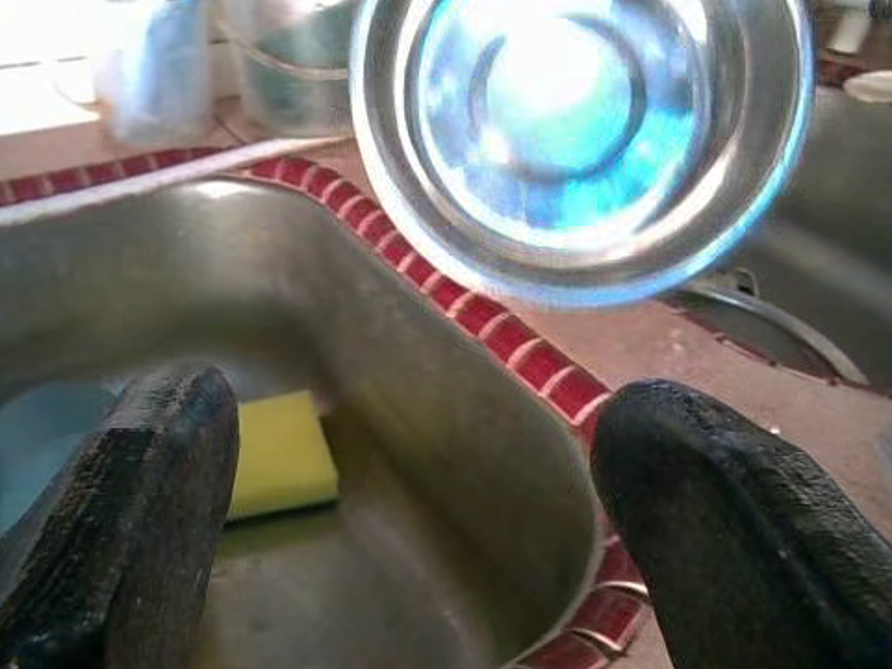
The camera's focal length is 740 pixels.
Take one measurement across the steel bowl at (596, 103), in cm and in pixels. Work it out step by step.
Actual size ~ 14.5 cm
Opposite edges: (353, 103), (809, 103)
Size in the image = 809 - 353 = 456 px
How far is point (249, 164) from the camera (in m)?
0.421
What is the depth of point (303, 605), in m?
0.377
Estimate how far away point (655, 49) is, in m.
0.260
